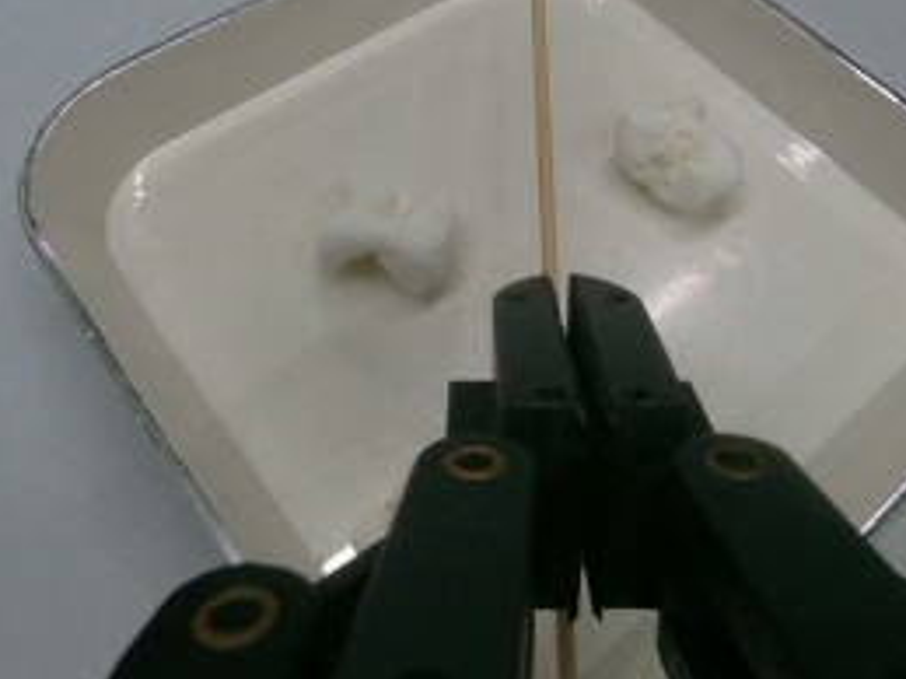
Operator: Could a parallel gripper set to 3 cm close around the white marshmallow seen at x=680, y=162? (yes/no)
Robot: Yes.
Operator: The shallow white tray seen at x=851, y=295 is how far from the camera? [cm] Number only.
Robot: 15.1
